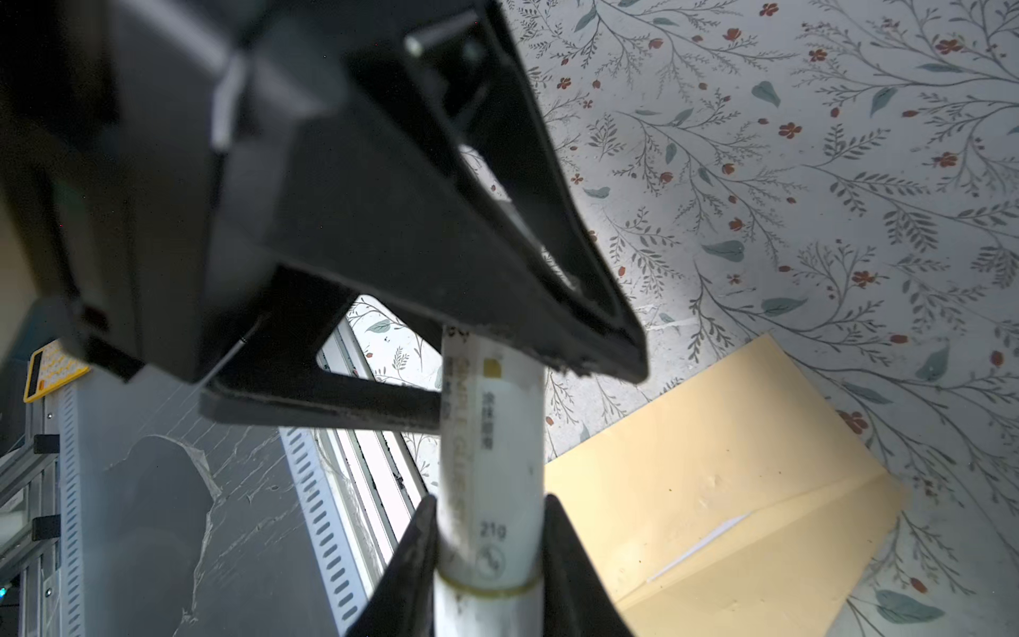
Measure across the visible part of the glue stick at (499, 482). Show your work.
True size ≈ 2.2 cm
Edge pixels: (438, 482), (543, 483)
Size in pixels = √((543 - 438)² + (483 - 482)²) = 105 px
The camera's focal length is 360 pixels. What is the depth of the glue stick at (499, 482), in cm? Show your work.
Distance from the camera = focal length · true size / size in pixels = 360 · 2.2 / 105 = 7.5 cm
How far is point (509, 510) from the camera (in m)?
0.072
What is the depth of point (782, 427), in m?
0.269
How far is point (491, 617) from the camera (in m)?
0.063
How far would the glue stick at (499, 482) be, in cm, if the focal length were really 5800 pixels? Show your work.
Distance from the camera = focal length · true size / size in pixels = 5800 · 2.2 / 105 = 121.5 cm
